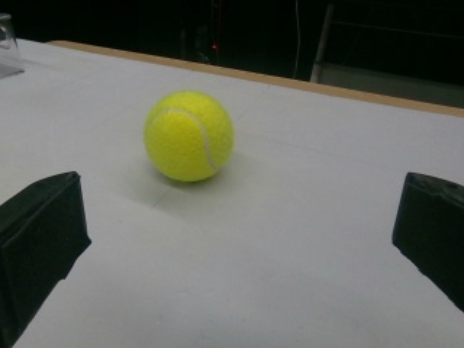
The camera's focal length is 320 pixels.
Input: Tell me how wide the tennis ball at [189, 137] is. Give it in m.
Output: 0.062
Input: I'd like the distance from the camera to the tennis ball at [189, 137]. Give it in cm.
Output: 20.6
